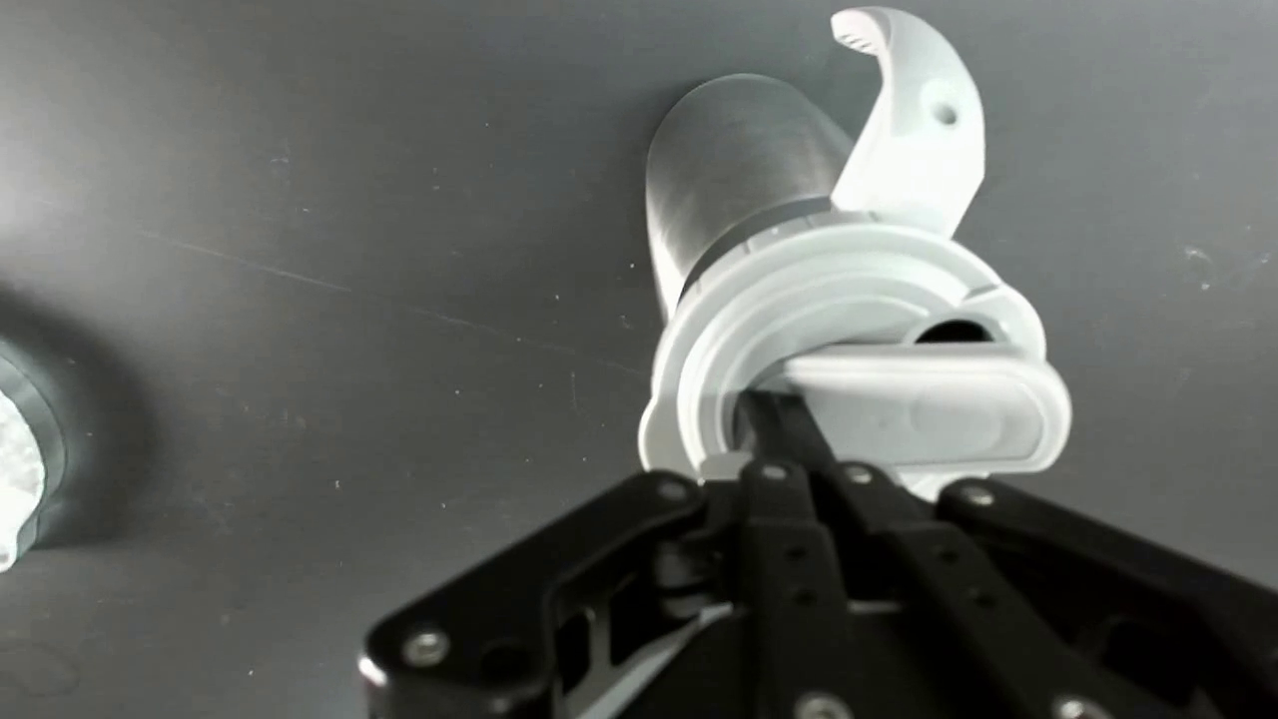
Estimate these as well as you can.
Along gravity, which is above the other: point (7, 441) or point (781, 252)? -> Point (781, 252)
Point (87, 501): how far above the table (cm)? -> 0.0 cm
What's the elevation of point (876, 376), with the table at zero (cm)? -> 24.1 cm
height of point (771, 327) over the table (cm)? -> 23.2 cm
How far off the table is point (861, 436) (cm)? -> 24.2 cm
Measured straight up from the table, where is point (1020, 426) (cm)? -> 24.5 cm
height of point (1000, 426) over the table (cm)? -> 24.4 cm
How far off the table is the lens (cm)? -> 39.1 cm
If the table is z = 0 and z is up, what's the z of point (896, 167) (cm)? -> 22.0 cm
